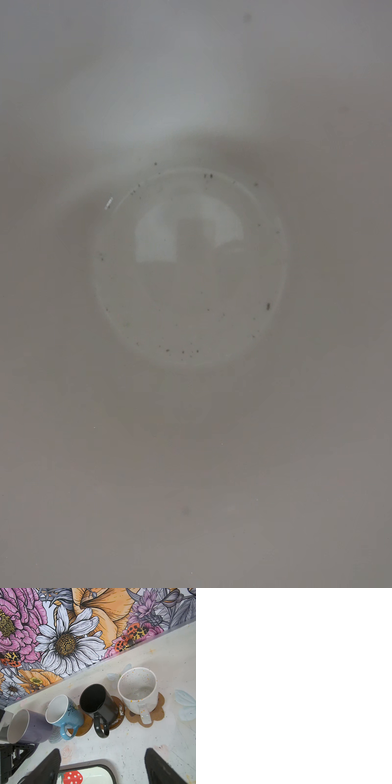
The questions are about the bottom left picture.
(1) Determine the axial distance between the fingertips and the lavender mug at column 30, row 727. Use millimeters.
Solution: 164mm.
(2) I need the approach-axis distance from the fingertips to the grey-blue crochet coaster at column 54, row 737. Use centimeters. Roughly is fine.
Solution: 24cm.
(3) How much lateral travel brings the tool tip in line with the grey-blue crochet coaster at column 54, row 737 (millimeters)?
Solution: Left: 178mm.
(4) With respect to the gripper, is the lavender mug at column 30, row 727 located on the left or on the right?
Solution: Left.
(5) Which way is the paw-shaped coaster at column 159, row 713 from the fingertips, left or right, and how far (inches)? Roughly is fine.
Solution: Right: 6in.
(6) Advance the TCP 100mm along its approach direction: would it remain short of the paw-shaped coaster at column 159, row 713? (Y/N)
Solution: Y.
